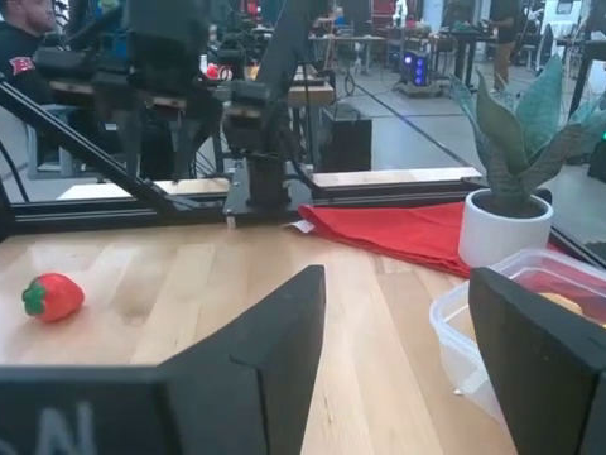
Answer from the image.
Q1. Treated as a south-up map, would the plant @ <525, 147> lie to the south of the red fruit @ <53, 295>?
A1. yes

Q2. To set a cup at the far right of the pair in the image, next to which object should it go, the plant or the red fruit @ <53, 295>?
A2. the plant

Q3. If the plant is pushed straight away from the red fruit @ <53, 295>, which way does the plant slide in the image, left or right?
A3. right

